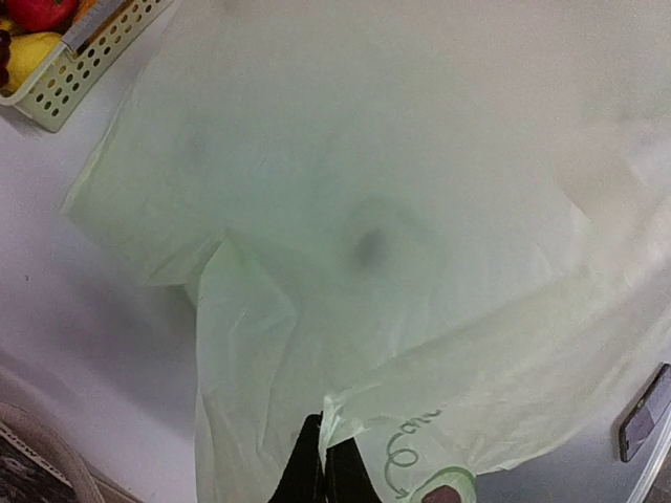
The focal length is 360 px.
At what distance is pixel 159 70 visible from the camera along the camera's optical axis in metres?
0.277

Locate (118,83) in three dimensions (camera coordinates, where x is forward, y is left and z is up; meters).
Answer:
(0.272, 0.194, 0.152)

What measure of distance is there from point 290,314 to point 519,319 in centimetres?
20.3

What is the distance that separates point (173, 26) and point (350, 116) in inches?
8.01

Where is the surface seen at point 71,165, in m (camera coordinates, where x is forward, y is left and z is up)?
(0.257, 0.226, 0.072)

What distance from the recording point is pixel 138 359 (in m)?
0.254

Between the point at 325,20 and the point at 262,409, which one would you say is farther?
the point at 325,20

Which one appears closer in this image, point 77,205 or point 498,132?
point 77,205

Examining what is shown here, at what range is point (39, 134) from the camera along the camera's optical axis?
251mm

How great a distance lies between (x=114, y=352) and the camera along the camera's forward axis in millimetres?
251

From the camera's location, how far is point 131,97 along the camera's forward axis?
273mm

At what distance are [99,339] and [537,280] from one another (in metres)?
0.388

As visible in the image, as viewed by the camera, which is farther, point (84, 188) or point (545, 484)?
point (545, 484)

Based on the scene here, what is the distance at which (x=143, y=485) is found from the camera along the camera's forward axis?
9.46 inches

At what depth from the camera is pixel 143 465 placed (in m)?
0.243

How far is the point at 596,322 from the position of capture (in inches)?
12.17

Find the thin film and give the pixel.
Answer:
[398,210]

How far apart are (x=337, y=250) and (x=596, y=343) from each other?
0.316 metres
